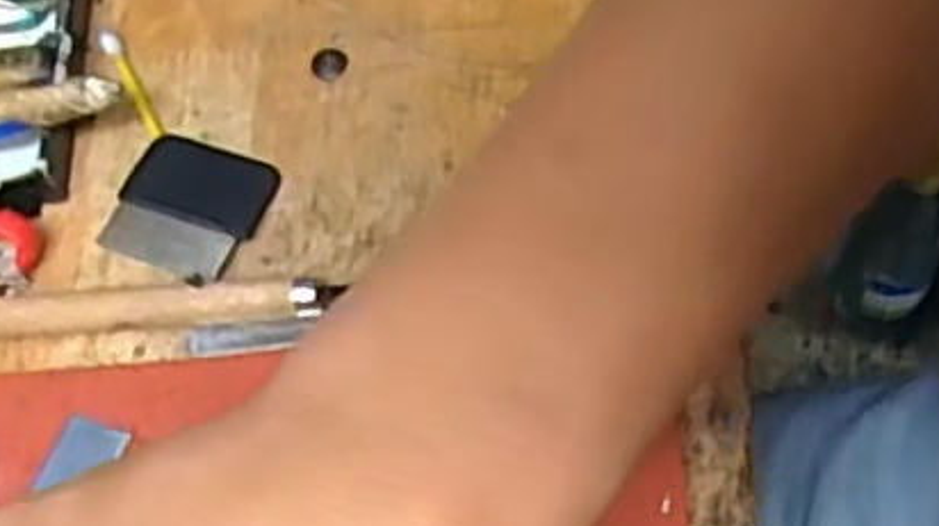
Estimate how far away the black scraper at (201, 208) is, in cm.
35.9
